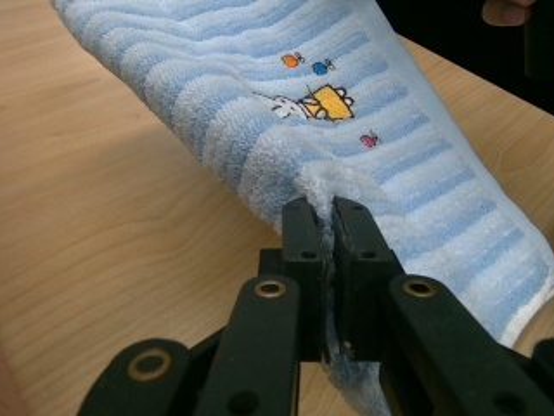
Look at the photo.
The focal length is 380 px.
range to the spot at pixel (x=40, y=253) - 0.206 metres.
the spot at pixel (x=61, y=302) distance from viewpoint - 0.190 metres.
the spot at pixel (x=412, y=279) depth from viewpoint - 0.073 metres.
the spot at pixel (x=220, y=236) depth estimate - 0.224 metres.
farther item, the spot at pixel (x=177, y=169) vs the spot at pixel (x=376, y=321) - The spot at pixel (x=177, y=169).
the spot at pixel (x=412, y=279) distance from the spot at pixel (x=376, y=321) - 0.013 metres.
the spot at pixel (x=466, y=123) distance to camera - 0.324 metres.
